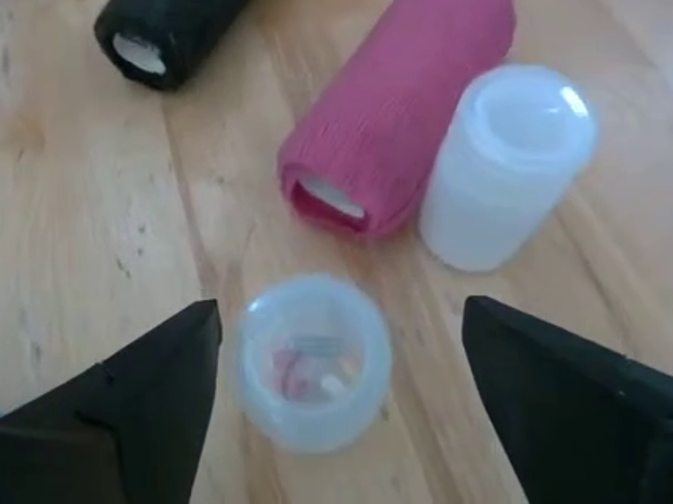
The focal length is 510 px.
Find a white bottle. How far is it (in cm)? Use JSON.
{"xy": [518, 142], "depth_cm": 11.7}
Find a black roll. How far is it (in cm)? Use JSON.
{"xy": [174, 7], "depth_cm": 18.1}
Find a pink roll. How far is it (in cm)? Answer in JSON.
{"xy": [357, 155], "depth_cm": 14.5}
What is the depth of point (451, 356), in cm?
15.2
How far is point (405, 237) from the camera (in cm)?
17.0
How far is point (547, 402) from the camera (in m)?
0.077
